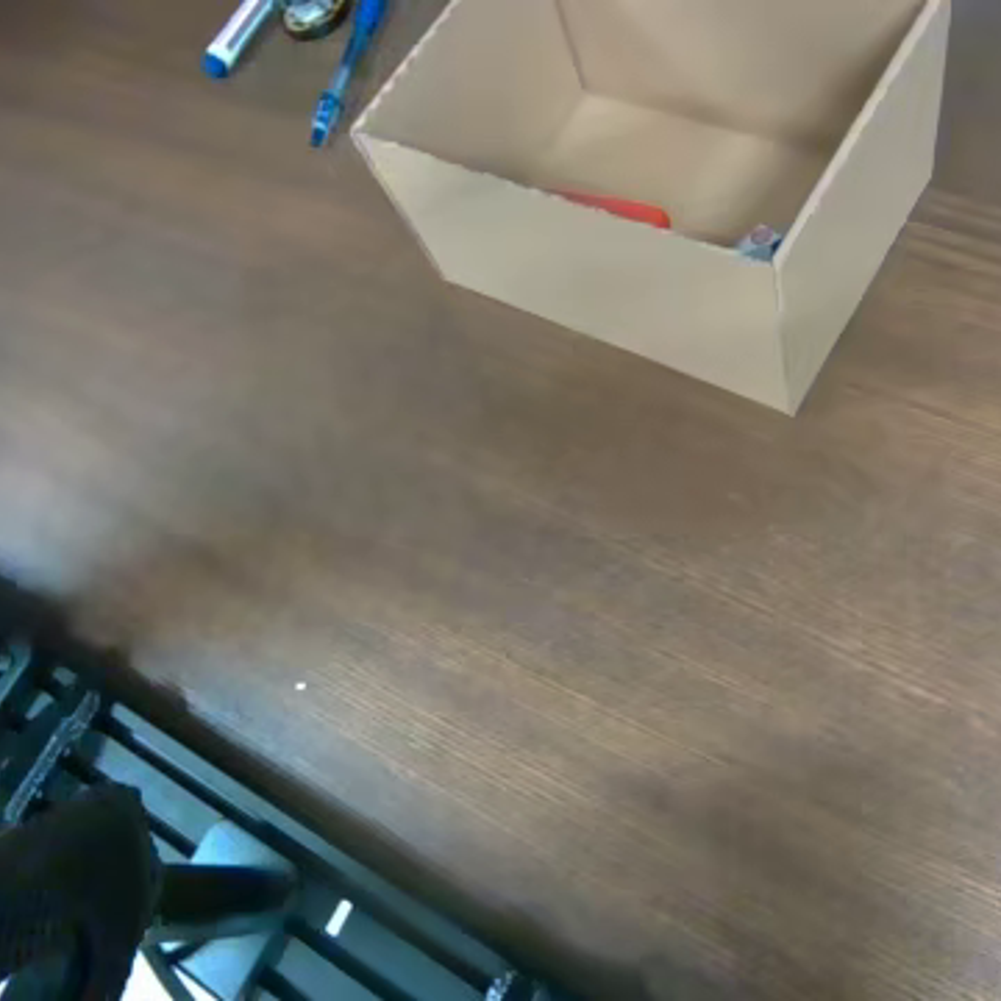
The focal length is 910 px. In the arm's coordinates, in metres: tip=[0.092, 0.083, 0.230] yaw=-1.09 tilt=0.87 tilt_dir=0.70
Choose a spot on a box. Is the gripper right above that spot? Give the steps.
Box: pixel (741, 112)
Going straight down, the gripper lands at: (764, 872)
Gap right in the image ≈ 0.015 m, after correcting for the viewing angle (in raw pixels, the point is left of the landing spot)
Gap up in the image ≈ 0.337 m
Image right, in the arm's axes = (cos(yaw), sin(yaw)) = (cos(-1.09), sin(-1.09)) = (0.462, -0.887)
Image up, in the arm's axes = (-sin(yaw), cos(yaw)) = (0.887, 0.462)
Move = gap right · image right + gap up · image up = 0.015 · (0.462, -0.887) + 0.337 · (0.887, 0.462) = (0.306, 0.142) m
New position = tip + move = (0.092, 0.083) + (0.306, 0.142) = (0.398, 0.225) m
Length of the move = √(0.306² + 0.142²) = 0.337 m
Lined up (within 0.02 m)? 0.337 ≥ 0.02, so no
